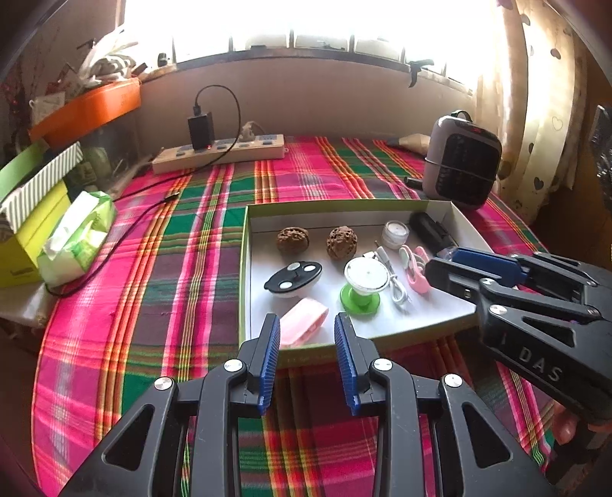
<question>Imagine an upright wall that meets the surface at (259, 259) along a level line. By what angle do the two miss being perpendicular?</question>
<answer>1 deg.</answer>
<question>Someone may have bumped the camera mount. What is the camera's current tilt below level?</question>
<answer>44 deg.</answer>
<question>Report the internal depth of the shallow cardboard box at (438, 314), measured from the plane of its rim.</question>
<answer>1.4 inches.</answer>
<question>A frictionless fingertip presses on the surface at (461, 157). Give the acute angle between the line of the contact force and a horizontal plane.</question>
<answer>6 deg.</answer>
